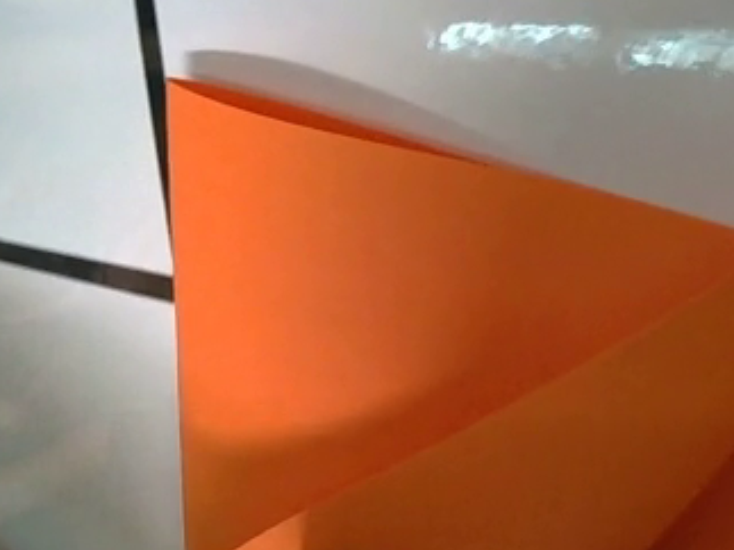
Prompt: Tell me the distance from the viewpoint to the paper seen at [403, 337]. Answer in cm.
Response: About 9.3 centimeters.

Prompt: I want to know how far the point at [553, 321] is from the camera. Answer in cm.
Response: Looks like 8.1 centimeters.

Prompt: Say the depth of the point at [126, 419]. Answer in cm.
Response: 14.0 centimeters from the camera.

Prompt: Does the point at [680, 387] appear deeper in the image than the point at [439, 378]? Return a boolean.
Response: False

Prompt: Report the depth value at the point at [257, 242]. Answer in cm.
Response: I'd estimate 10.3 centimeters.

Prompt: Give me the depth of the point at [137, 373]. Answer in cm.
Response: It's roughly 13.4 centimeters from the lens.

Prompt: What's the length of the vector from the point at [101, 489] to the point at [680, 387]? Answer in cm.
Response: They're about 10.9 centimeters apart.

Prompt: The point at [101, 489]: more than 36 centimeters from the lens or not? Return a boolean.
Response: False

